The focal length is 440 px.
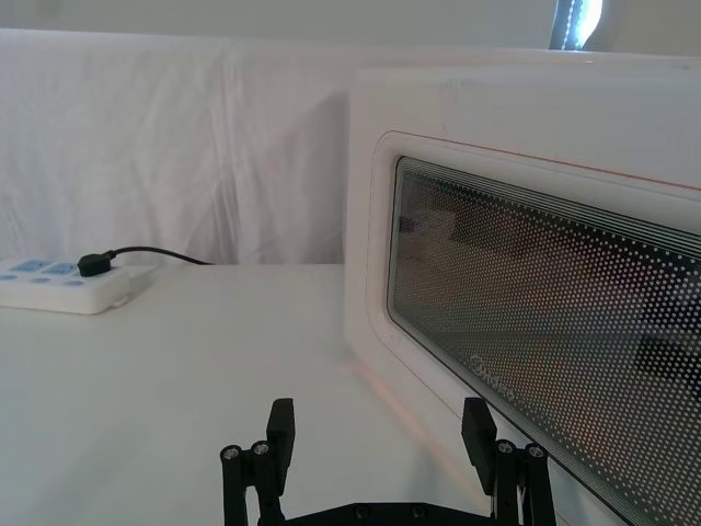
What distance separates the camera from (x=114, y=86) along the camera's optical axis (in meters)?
0.58

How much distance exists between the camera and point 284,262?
0.69 m

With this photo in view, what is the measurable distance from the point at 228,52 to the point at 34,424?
0.49 meters

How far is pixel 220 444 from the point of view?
30.9 centimetres

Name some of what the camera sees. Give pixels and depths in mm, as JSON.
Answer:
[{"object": "white power strip", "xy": [60, 285], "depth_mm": 469}]

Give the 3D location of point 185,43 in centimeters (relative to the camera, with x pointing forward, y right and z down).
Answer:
(57.6, -22.6, -29.4)

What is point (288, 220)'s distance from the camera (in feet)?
2.20

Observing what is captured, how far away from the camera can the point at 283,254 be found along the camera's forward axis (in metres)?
0.69

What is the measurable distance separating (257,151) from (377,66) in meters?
0.21

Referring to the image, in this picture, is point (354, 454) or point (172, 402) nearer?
point (354, 454)

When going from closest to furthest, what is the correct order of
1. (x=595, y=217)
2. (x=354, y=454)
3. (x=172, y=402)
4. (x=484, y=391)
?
1. (x=595, y=217)
2. (x=484, y=391)
3. (x=354, y=454)
4. (x=172, y=402)

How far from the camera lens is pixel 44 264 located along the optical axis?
1.702ft

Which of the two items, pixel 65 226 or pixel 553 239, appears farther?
pixel 65 226

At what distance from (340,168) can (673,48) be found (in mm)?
728

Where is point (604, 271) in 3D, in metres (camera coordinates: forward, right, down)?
(0.186, 0.108, 0.003)

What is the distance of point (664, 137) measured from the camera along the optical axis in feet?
0.50

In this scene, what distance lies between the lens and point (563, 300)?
20.7cm

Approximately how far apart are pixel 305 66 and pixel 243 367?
0.42 meters
